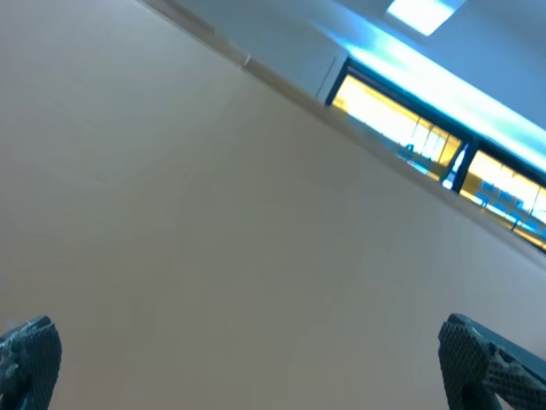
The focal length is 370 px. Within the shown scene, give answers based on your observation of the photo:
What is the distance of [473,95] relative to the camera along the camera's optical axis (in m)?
2.25

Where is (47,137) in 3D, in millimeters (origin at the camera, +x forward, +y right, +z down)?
(611, -388, -116)

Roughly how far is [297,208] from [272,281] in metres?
0.14

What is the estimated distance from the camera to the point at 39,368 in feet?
0.28

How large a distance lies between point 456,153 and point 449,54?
0.71 metres

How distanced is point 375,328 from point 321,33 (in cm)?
203.9

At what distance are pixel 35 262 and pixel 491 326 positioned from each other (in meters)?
0.90

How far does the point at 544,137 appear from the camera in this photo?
235.8 centimetres

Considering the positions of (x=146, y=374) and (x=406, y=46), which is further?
(x=406, y=46)

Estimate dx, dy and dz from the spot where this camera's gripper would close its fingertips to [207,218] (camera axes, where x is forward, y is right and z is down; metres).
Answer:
(0.576, -0.114, -0.010)

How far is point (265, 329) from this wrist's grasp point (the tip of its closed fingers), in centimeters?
62.3

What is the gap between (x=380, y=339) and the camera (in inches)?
29.16

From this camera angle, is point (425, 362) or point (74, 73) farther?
point (425, 362)

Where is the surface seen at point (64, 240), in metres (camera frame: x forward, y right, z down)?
(0.608, -0.356, 0.061)

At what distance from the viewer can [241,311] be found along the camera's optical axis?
677 millimetres

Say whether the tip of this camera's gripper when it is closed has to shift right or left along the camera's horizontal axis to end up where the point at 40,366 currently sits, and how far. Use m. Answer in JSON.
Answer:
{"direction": "left", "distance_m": 0.050}

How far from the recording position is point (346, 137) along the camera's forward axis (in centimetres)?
73.7

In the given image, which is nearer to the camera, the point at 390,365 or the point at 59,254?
the point at 59,254

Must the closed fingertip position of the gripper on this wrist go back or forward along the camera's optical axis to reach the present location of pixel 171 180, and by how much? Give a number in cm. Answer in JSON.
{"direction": "forward", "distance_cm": 56.3}

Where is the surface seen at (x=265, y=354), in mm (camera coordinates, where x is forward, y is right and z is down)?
(683, -14, 278)

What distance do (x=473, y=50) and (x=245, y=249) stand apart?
210.8 centimetres

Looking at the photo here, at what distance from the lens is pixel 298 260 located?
27.87 inches

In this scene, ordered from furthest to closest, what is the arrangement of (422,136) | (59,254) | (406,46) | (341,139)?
1. (422,136)
2. (406,46)
3. (341,139)
4. (59,254)

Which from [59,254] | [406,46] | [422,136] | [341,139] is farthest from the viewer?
[422,136]

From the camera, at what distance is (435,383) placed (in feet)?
2.51

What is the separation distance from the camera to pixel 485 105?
2.29 m

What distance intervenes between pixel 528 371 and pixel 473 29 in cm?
242.5
